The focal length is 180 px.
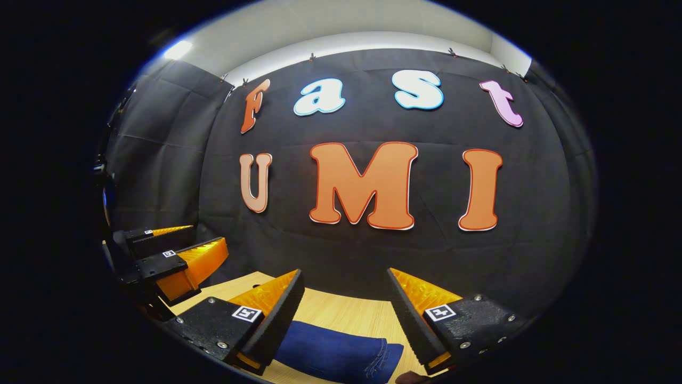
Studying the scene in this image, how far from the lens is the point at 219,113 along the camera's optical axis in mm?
726

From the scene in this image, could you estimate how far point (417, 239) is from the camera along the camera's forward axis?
0.490 m

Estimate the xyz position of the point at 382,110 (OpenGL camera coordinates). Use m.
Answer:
(0.137, 0.327, -0.497)

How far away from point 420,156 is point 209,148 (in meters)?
1.067

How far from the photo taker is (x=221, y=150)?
2.339ft

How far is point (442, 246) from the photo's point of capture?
0.467 metres

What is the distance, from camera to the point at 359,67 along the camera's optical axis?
1.656ft

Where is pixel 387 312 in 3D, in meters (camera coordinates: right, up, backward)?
(0.169, -0.496, -0.486)

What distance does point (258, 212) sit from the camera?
67.1 cm

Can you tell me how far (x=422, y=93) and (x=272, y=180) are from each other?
0.677 metres

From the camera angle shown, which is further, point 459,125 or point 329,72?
point 329,72

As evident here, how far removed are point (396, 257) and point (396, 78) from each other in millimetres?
732

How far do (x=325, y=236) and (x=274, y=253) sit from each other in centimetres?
28.0

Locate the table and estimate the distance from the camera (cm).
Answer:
(341, 315), 47.4 cm

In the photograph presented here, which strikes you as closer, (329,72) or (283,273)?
(329,72)

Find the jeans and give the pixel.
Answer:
[333,354]

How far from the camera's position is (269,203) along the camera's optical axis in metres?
0.646

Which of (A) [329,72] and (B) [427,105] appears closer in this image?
(B) [427,105]

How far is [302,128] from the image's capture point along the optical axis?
582 mm
